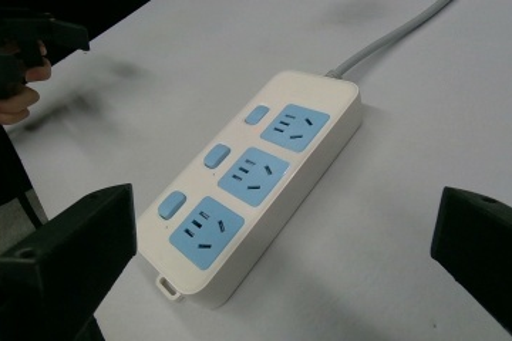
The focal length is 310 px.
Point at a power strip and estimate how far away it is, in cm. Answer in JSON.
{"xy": [212, 222], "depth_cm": 17.1}
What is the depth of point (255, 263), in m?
0.178
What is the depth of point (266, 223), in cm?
17.1
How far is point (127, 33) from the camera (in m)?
0.501
